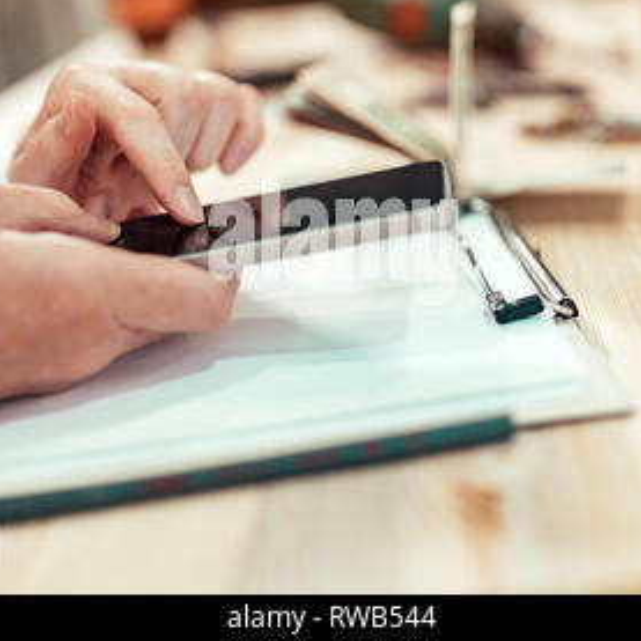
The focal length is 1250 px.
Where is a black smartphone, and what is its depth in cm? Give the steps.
Position in the image: (304, 218)
Edges: (116, 246), (447, 195)
Size in pixels = sqrt((447 - 116)^2 + (246 - 195)^2) = 335 px
Physical size ≈ 11.2 cm
Depth = focal length * physical size / size in pixels = 1250 * 11.2 / 335 = 41.8 cm
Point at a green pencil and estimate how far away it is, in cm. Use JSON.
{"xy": [190, 482], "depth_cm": 36.3}
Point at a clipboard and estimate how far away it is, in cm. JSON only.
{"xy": [262, 387], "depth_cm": 39.9}
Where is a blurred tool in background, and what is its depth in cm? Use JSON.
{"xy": [426, 3], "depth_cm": 95.6}
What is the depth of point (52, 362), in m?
0.40
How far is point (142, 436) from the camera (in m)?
0.38
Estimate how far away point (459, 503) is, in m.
0.35
